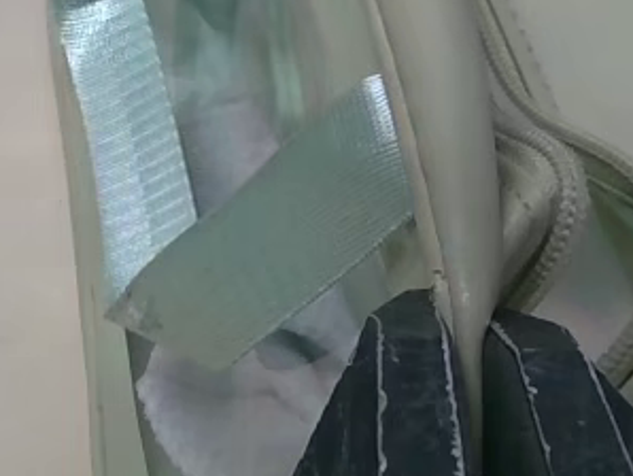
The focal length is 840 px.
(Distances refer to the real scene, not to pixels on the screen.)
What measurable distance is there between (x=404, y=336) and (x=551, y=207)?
27 mm

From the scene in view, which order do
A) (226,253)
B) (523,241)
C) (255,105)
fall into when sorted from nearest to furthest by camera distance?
(523,241)
(226,253)
(255,105)

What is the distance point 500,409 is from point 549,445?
11 mm

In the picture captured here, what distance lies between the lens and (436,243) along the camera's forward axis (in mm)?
93

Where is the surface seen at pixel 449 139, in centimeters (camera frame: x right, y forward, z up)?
(1.5, 9.5, 1.1)

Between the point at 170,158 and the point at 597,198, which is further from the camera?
the point at 170,158

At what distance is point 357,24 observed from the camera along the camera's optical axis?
4.22 inches

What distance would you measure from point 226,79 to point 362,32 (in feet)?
0.324

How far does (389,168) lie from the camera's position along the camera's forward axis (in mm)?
105

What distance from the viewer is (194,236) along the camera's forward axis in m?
0.146

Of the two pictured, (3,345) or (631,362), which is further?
(3,345)

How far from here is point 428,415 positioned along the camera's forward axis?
0.228 ft

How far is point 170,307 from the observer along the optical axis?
0.157 metres

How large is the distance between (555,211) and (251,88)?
11.0 centimetres

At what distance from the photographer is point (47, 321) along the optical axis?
10.21 inches

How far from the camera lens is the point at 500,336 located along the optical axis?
8.4 cm

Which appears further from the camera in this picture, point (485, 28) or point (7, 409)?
point (7, 409)

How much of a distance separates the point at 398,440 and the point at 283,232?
0.212ft

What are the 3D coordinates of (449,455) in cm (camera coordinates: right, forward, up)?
(1.1, 6.6, -1.7)

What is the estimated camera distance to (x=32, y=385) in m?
0.248

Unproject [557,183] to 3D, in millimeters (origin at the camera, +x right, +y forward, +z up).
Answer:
(28, 96, 6)

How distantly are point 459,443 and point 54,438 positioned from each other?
198 mm

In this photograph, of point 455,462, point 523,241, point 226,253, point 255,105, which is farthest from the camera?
point 255,105
